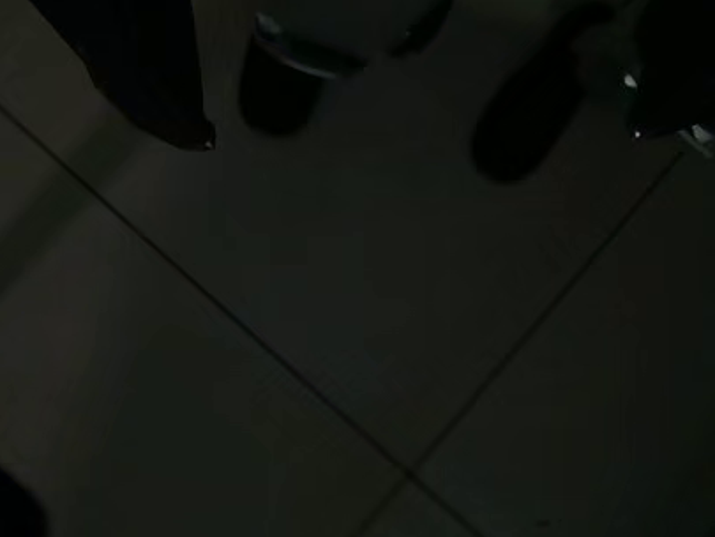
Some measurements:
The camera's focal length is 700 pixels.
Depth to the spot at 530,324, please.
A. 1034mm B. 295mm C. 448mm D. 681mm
D
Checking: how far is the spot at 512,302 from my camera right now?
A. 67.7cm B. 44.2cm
A
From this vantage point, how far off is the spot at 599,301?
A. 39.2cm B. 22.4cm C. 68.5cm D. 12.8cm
C
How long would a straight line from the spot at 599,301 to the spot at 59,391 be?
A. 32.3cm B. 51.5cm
B
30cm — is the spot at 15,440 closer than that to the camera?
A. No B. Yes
A
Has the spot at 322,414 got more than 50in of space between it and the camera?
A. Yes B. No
B
